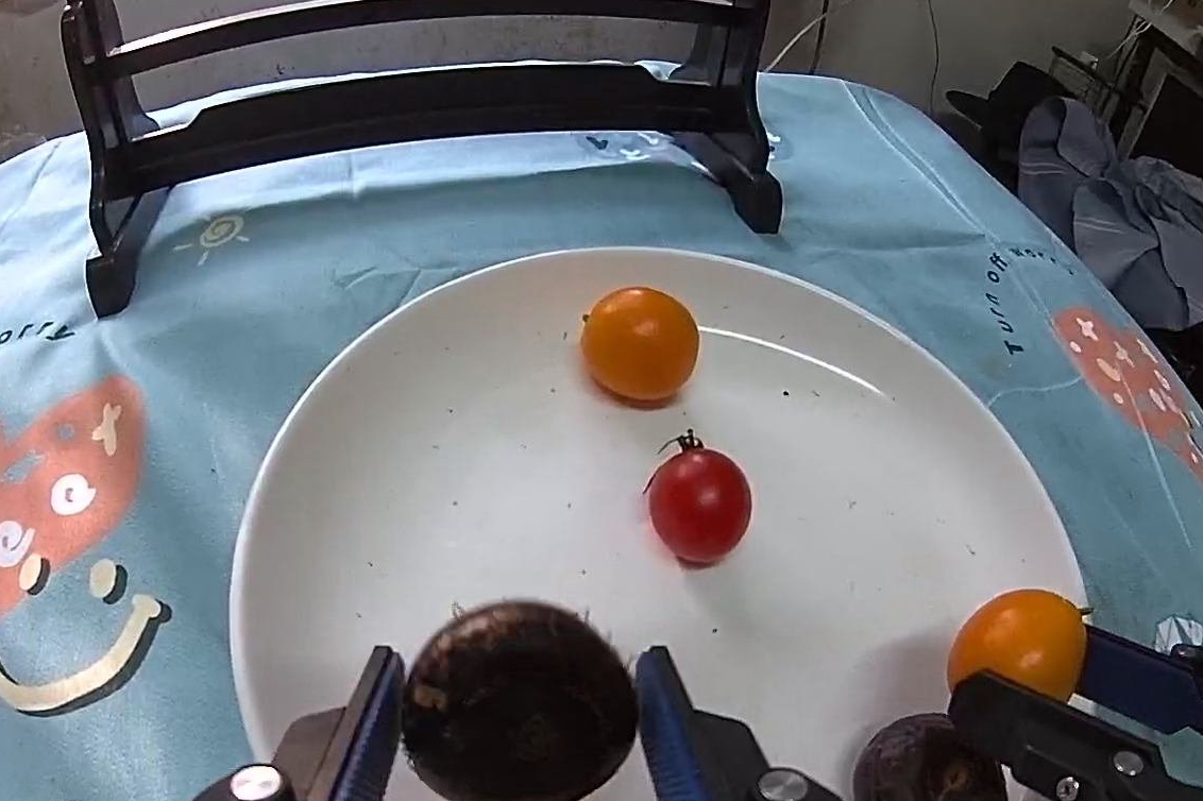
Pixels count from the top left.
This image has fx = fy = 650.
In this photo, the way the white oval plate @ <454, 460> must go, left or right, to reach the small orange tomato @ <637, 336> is right.
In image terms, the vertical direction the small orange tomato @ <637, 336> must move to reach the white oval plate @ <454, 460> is down.
